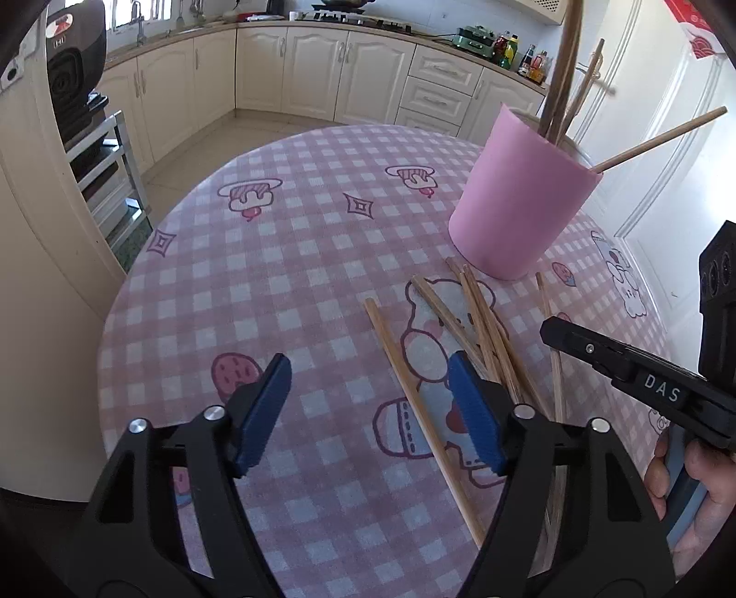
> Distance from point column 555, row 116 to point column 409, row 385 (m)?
Estimated: 0.161 meters.
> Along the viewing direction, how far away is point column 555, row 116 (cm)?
About 10.4 centimeters.
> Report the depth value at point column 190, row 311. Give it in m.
It's roughly 0.138 meters from the lens.
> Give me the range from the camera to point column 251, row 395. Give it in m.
0.081 meters, roughly.
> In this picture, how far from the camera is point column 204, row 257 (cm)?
Roughly 16.1 centimeters.
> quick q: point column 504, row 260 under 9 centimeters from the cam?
no
